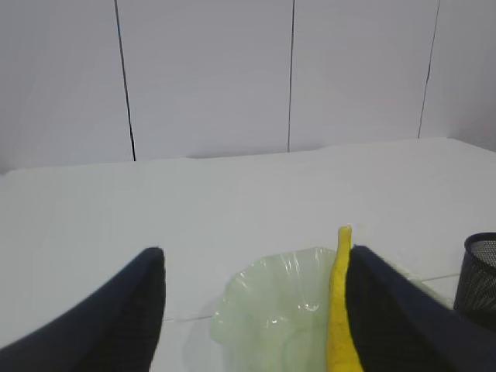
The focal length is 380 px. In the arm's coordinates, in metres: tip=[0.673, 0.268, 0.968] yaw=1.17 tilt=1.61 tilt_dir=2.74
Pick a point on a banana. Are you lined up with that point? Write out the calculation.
Banana: pixel (338, 306)
Where the gripper would land if lowered vertically: below the image
Error right in the image ≈ 0.092 m
Error up in the image ≈ 0.209 m
Image right, in the arm's axes = (cos(yaw), sin(yaw)) = (cos(1.17), sin(1.17)) = (0.390, 0.921)
Image up, in the arm's axes = (-sin(yaw), cos(yaw)) = (-0.921, 0.390)
Move = error right · image right + error up · image up = 0.092 · (0.390, 0.921) + 0.209 · (-0.921, 0.390) = (-0.157, 0.166) m
Goal = tip + move = (0.673, 0.268) + (-0.157, 0.166) = (0.516, 0.434) m
Length of the move = √((-0.157)² + 0.166²) = 0.228 m
Lined up (within 0.02 m)? 0.228 ≥ 0.02, so no
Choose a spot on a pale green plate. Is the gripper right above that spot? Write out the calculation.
Pale green plate: pixel (266, 311)
Where the gripper would land if lowered vertically: below the image
Error right in the image ≈ 0.023 m
Error up in the image ≈ 0.215 m
Image right, in the arm's axes = (cos(yaw), sin(yaw)) = (cos(1.17), sin(1.17)) = (0.390, 0.921)
Image up, in the arm's axes = (-sin(yaw), cos(yaw)) = (-0.921, 0.390)
Move = error right · image right + error up · image up = 0.023 · (0.390, 0.921) + 0.215 · (-0.921, 0.390) = (-0.189, 0.105) m
Goal = tip + move = (0.673, 0.268) + (-0.189, 0.105) = (0.484, 0.373) m
Length of the move = √((-0.189)² + 0.105²) = 0.216 m
Lined up (within 0.02 m)? 0.216 ≥ 0.02, so no
